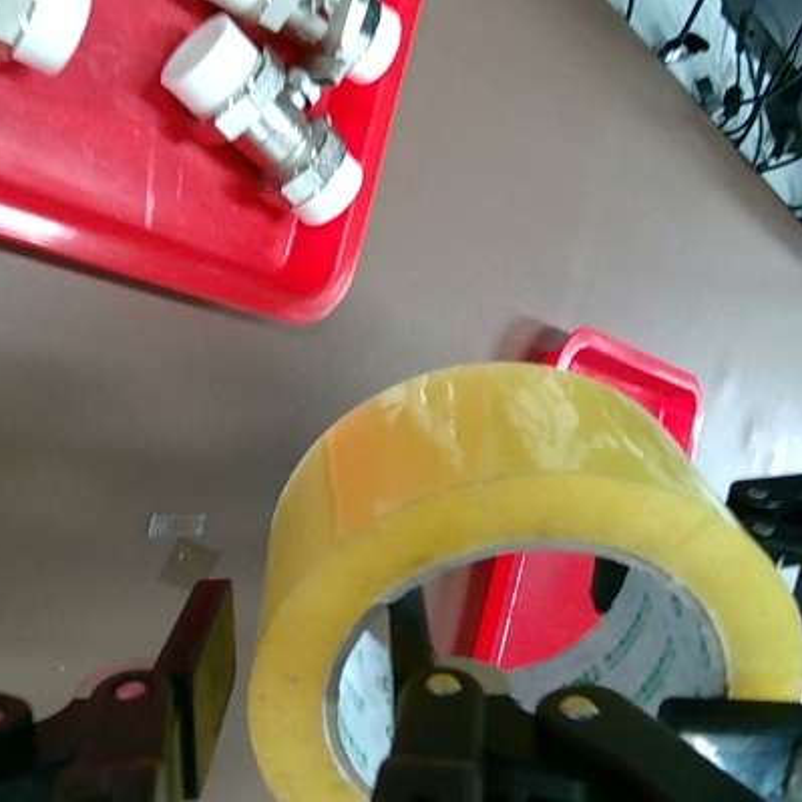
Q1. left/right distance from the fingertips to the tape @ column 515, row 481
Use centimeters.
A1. right by 4.0

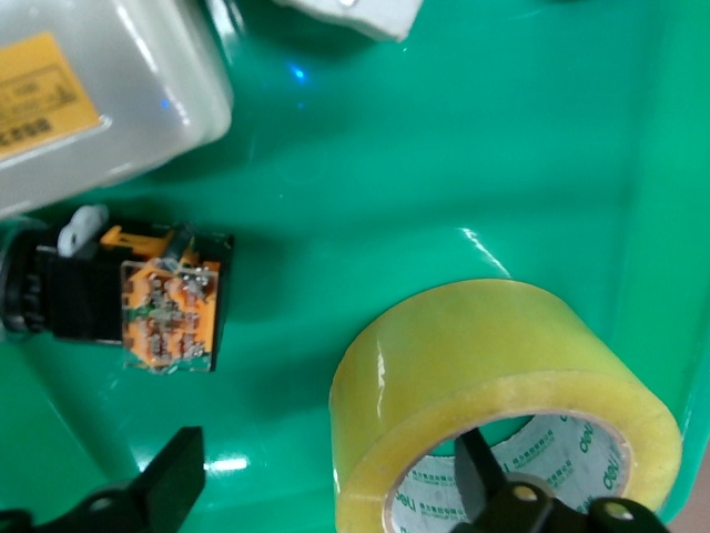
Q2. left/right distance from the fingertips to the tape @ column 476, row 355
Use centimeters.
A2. right by 4.4

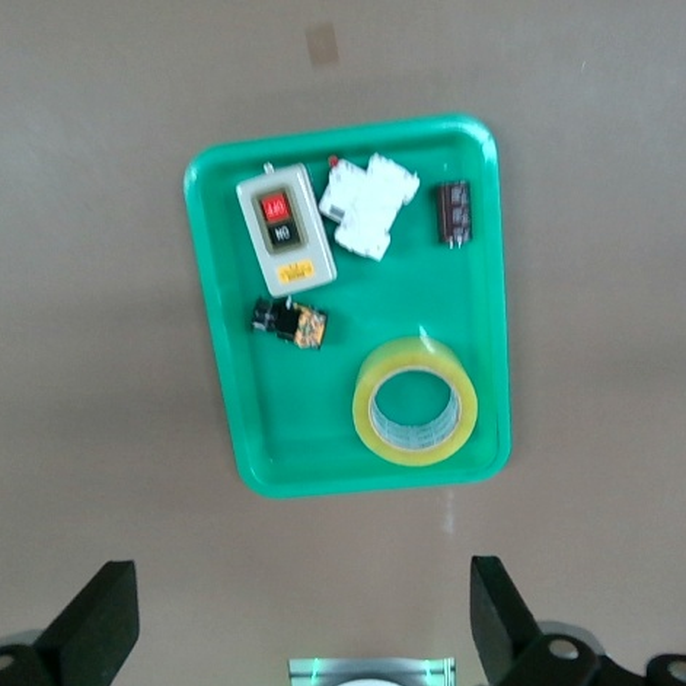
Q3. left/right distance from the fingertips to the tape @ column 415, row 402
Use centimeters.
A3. right by 8.1

